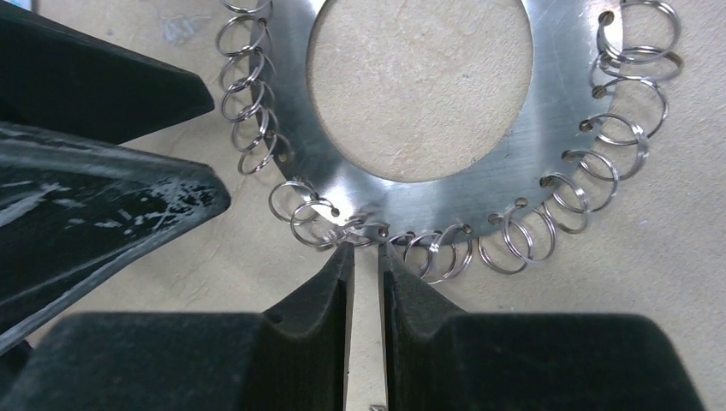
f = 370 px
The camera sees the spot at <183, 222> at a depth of 9.1 cm.
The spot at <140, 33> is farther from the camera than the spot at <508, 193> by 3.4 cm.
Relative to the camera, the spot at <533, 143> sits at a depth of 13.6 cm.
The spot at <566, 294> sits 14.5 cm from the camera.
